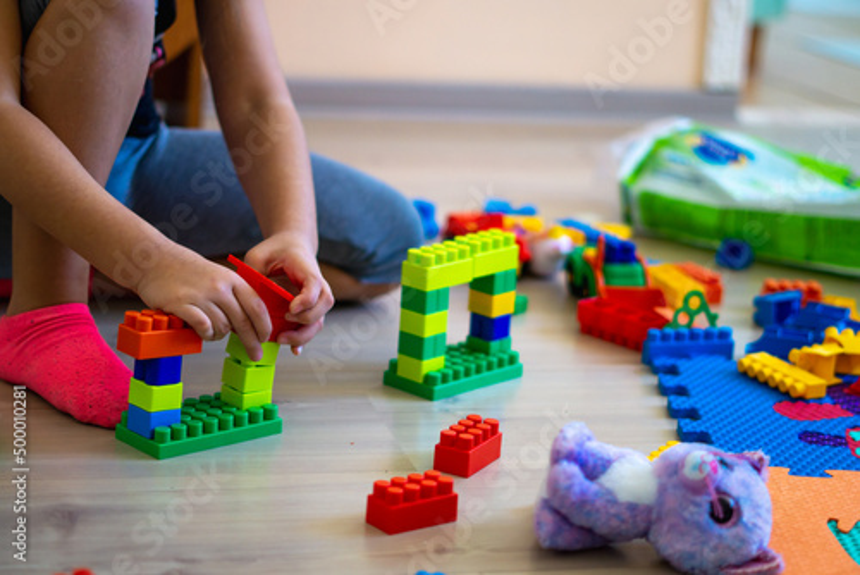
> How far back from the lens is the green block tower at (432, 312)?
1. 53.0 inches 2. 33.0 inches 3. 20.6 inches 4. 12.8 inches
1. 53.0 inches
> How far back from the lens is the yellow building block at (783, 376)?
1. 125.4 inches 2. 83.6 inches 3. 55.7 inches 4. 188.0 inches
3. 55.7 inches
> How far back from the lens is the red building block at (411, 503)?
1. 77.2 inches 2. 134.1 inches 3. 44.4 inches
3. 44.4 inches
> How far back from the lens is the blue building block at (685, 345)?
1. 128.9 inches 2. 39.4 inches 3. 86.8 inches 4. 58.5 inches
4. 58.5 inches
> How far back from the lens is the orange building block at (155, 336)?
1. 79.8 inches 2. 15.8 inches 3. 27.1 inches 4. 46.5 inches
4. 46.5 inches
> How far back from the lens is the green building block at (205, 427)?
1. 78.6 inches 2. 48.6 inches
2. 48.6 inches
